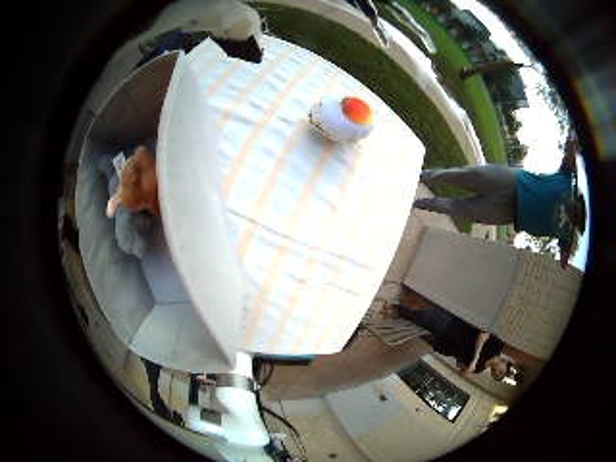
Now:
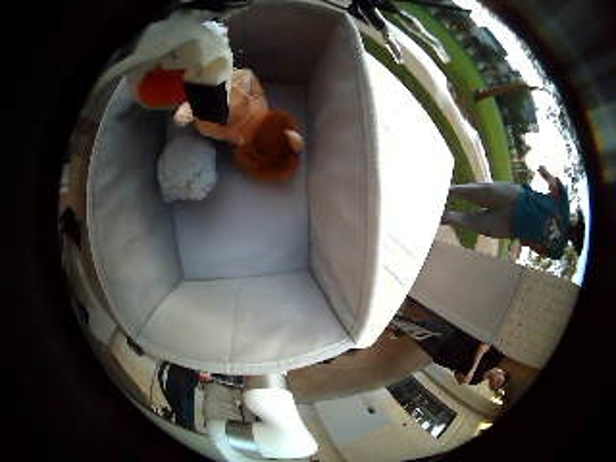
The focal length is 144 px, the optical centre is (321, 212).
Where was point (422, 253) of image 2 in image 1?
[382, 262]
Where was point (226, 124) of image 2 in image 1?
[133, 204]
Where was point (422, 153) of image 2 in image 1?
[371, 150]
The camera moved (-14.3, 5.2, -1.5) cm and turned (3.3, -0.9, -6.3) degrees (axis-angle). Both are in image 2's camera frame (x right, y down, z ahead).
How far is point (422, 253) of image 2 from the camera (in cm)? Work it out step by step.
Match in image 1: (382, 262)
Lens distortion: too large to triangulate
Depth by eye ≈ 36.0 cm
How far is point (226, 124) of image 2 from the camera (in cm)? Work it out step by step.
Match in image 1: (133, 204)
Lens distortion: too large to triangulate
Depth by eye ≈ 10.6 cm
